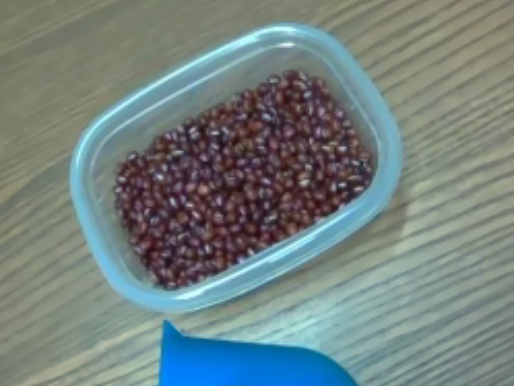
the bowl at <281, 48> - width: 6 inches
